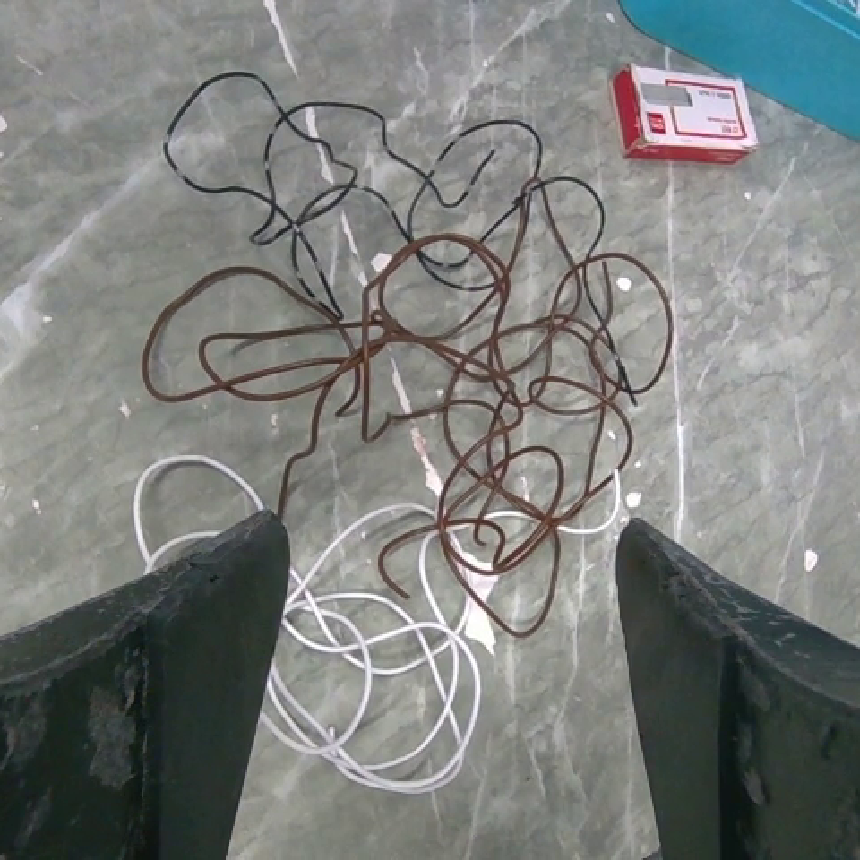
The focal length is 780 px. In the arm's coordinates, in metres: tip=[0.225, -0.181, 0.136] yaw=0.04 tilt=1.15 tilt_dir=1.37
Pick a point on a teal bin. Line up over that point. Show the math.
Teal bin: at (855, 67)
Where the gripper would land: (291, 552)
Gap right in the picture ≈ 0.251 m
Gap up in the picture ≈ 0.240 m
Picture right, in the arm's axes = (cos(yaw), sin(yaw)) = (cos(0.04), sin(0.04)) = (0.999, 0.040)
Picture up, in the arm's axes = (-sin(yaw), cos(yaw)) = (-0.040, 0.999)
Move = gap right × picture right + gap up × picture up = 0.251 × (0.999, 0.040) + 0.240 × (-0.040, 0.999) = (0.241, 0.250) m
Goal = tip + move = (0.225, -0.181) + (0.241, 0.250) = (0.466, 0.069) m
Length of the move = √(0.241² + 0.250²) = 0.347 m
Lined up before moving (within 0.02 m)? 0.347 ≥ 0.02, so no
